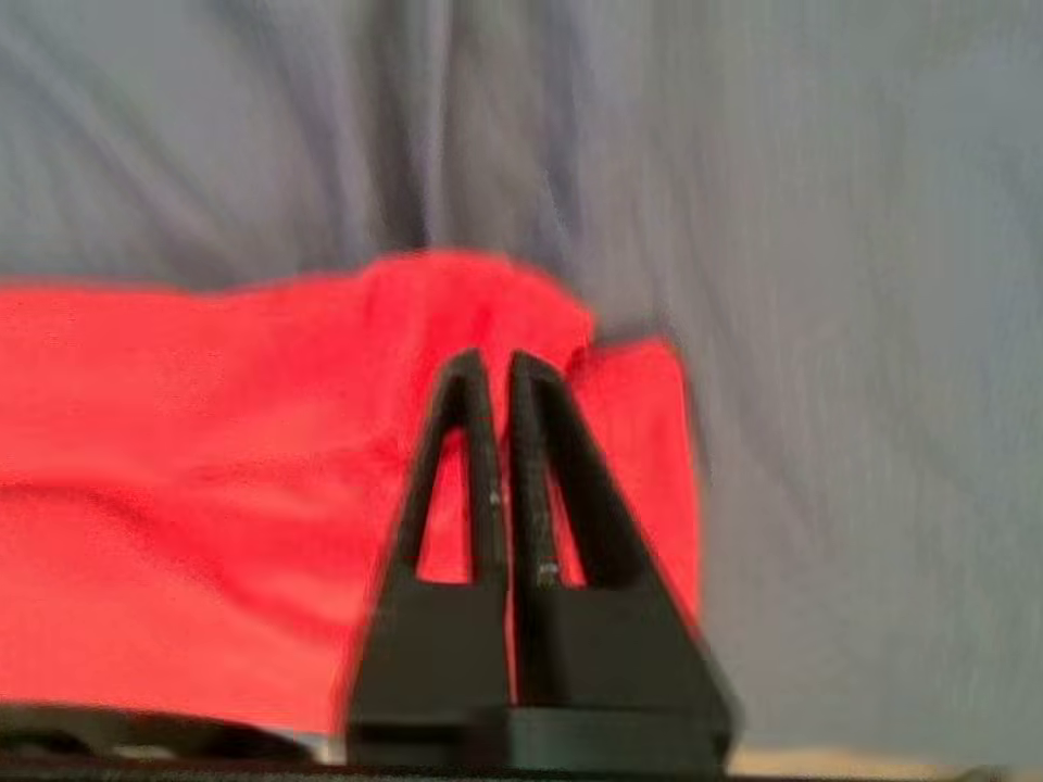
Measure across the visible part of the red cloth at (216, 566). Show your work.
Actual size ≈ 13.5 cm
Edges: (215, 295), (217, 714)
Apparent size = √((217 - 215)² + (714 - 295)²) = 419 px
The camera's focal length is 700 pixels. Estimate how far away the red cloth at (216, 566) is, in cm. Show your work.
Distance = focal length · actual size / apparent size = 700 · 13.5 / 419 = 22.6 cm
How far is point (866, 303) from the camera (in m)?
0.22
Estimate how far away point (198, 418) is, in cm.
20.5
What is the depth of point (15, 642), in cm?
22.8
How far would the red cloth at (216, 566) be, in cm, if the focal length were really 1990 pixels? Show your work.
Distance = focal length · actual size / apparent size = 1990 · 13.5 / 419 = 64.1 cm
